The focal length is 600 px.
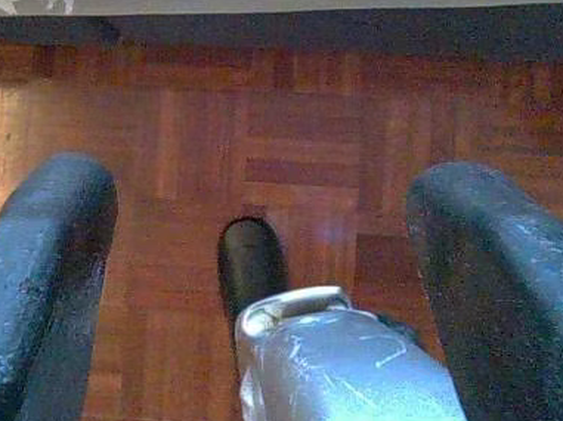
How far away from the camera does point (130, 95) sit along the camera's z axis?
693 millimetres

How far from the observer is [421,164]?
72.0 cm

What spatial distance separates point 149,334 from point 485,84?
49.4 cm

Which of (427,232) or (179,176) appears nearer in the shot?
(427,232)

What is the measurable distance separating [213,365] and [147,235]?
173 mm

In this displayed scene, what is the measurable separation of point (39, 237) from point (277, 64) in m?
0.656

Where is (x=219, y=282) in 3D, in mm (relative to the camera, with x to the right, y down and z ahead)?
(-72, 82, 691)

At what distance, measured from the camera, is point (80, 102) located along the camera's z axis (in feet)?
2.265

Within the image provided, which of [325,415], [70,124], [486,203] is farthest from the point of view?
[70,124]

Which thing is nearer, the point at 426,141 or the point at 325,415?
the point at 325,415

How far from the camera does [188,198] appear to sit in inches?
27.94

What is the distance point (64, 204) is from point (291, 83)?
644 millimetres

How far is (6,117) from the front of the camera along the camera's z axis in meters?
0.687

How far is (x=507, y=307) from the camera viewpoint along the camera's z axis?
75 mm

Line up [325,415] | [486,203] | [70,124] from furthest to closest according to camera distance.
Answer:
[70,124] → [325,415] → [486,203]

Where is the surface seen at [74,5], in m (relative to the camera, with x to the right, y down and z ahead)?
(-0.151, -0.150, 0.415)

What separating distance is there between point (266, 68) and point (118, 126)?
189 millimetres

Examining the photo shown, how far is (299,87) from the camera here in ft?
2.311

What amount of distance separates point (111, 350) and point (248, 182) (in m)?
0.261

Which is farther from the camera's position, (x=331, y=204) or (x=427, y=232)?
(x=331, y=204)

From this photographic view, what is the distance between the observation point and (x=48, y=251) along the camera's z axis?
68 millimetres

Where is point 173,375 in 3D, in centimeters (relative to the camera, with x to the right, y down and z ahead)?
(-12.9, 19.6, 72.2)

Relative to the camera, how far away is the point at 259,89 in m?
0.702
